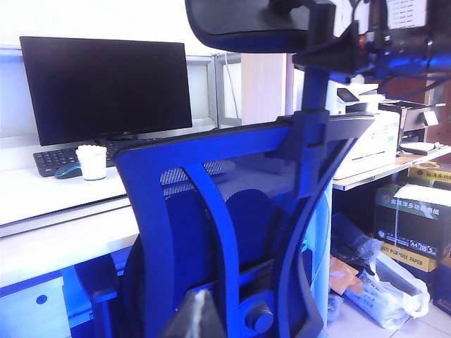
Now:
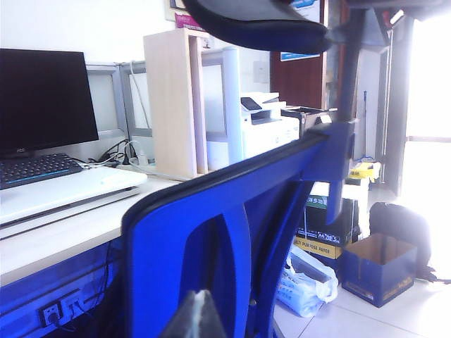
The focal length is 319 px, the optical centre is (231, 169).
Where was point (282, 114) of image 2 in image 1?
[379, 108]
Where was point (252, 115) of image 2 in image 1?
[347, 107]
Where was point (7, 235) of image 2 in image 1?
[114, 207]
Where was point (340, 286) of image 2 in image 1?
[431, 303]
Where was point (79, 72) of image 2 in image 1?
[180, 63]
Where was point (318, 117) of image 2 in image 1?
[421, 113]
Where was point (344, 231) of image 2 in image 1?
[444, 243]
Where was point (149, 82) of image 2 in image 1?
[243, 72]
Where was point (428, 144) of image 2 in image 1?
out of view
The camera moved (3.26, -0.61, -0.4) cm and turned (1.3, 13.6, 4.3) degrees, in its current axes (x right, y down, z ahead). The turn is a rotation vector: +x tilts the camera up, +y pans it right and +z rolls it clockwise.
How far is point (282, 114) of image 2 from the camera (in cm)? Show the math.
In image 1: (379, 108)
Lens distortion: small
With the camera's turn undone = (379, 108) rotated by (-1.3, -13.6, -4.3) degrees = (290, 112)
Disparity in x = 290 - 282 = 8 px, too small to triangulate
Estimated depth ≈ 136.5 cm
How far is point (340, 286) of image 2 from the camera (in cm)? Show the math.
In image 1: (431, 303)
Lens distortion: small
With the camera's turn undone = (431, 303) rotated by (-1.3, -13.6, -4.3) degrees = (347, 285)
Disparity in x = 347 - 340 = 7 px, too small to triangulate
Estimated depth ≈ 159.4 cm
